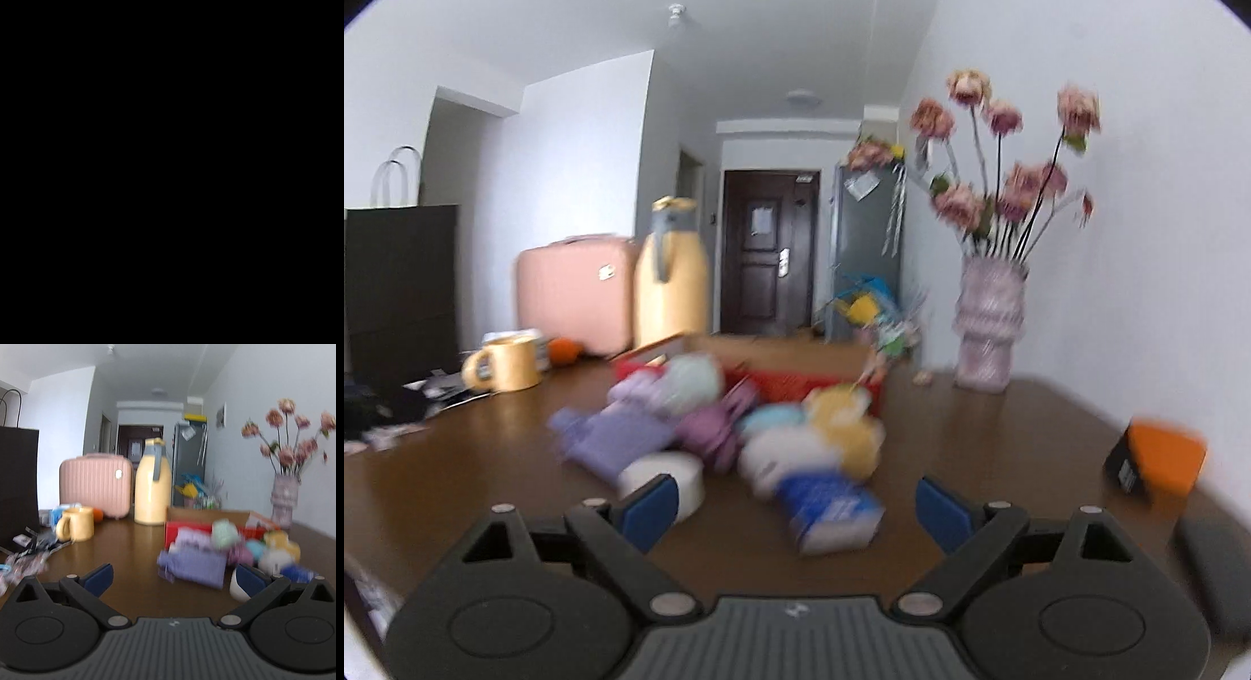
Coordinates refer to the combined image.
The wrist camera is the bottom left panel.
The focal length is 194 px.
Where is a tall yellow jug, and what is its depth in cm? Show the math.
Pixel: (153, 483)
Edges: (136, 480), (170, 482)
Size in the image = sqrt((170 - 136)^2 + (482 - 480)^2) = 34 px
Actual size: about 12.7 cm
Distance from the camera = focal length * actual size / size in the image = 194 * 12.7 / 34 = 72.5 cm
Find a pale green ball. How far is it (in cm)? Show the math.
Pixel: (224, 534)
Edges: (211, 539), (237, 529)
Size in the image = sqrt((237 - 211)^2 + (539 - 529)^2) = 28 px
Actual size: about 6.2 cm
Distance from the camera = focal length * actual size / size in the image = 194 * 6.2 / 28 = 43.0 cm
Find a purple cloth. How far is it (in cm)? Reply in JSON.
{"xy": [192, 566], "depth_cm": 35.4}
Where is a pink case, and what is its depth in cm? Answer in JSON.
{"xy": [96, 485], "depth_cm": 68.9}
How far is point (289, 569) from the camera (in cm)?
34.0
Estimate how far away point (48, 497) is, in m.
2.66
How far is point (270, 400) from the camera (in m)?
1.14
